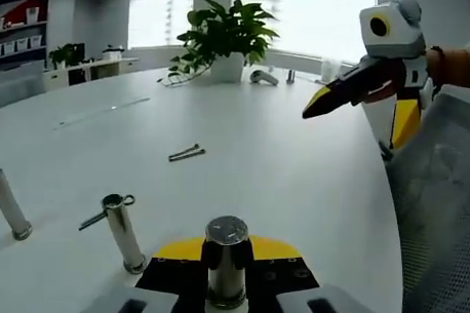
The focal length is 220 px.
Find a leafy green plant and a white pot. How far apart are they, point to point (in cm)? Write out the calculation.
Leafy green plant: at (221, 31), depth ≈ 76.7 cm
White pot: at (225, 69), depth ≈ 82.3 cm
Gap across the image ≈ 14.5 cm
Depth gap = 82.3 - 76.7 = 5.6 cm
Straight-line distance = sqrt(gap across the image^2 + depth gap^2) = sqrt(14.5^2 + 5.6^2) = 15.5 cm
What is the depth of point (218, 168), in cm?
26.5
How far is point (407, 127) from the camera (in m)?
0.141
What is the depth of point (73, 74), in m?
2.758
